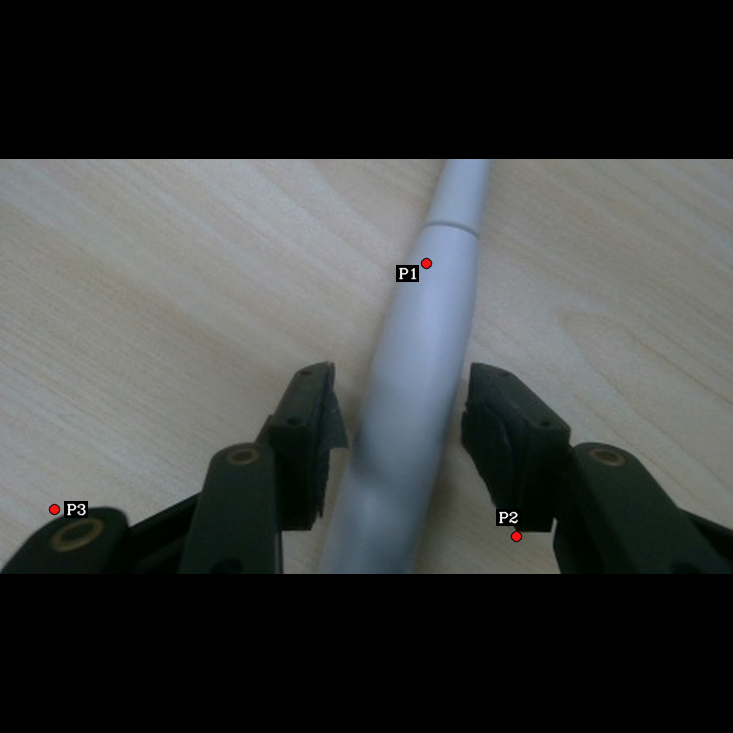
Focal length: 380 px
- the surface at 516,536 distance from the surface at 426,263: 96 millimetres
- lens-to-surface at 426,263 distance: 115 millimetres
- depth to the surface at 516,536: 127 millimetres
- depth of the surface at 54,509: 123 millimetres
